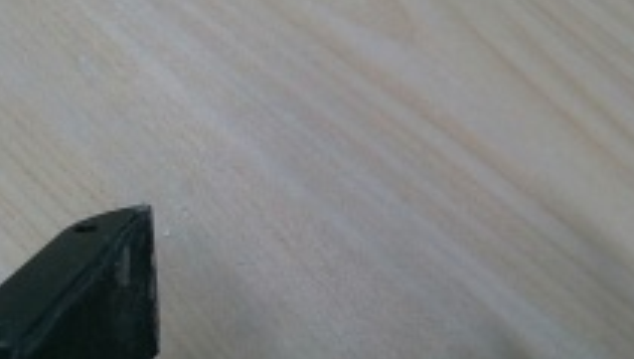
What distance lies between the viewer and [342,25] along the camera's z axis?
0.476 ft

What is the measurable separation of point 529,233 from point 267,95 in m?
0.059

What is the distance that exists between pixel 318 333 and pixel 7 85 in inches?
3.00

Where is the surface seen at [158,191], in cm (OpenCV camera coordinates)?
(-2.9, 0.2, 12.2)

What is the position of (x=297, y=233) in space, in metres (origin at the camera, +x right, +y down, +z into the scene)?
(-0.004, 0.010, 0.121)

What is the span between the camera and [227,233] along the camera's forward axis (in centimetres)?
12.0

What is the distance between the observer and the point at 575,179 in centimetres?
13.4

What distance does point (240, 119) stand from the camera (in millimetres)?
131

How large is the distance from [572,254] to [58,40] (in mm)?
111

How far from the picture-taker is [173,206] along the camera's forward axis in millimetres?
121

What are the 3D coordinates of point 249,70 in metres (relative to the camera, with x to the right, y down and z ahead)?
(-0.014, -0.022, 0.137)

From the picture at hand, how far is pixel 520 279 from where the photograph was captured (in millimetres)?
122

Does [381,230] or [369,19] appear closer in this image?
[381,230]

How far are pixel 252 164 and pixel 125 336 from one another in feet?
0.173

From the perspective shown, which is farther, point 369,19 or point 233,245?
point 369,19

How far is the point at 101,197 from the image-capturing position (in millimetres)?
120

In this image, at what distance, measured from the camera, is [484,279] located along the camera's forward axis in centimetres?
12.2

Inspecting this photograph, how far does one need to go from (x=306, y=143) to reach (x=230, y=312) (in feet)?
0.121

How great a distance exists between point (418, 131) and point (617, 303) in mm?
51

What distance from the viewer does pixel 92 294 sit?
0.072m

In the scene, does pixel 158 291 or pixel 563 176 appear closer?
pixel 158 291
